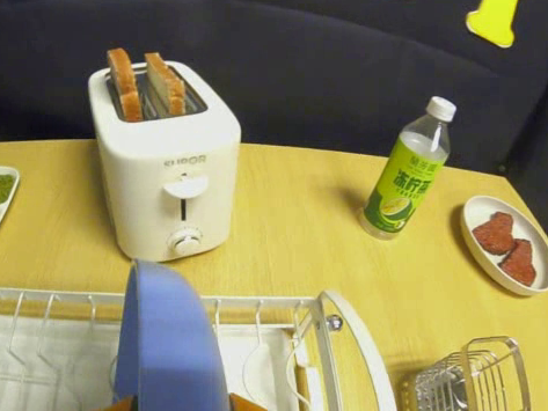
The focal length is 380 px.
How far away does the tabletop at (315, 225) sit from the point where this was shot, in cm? 47.8
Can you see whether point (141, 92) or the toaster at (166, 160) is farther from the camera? point (141, 92)
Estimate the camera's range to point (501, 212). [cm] 58.9
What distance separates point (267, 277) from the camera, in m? 0.396
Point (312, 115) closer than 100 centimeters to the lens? yes
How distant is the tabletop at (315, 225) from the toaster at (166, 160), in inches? 9.8
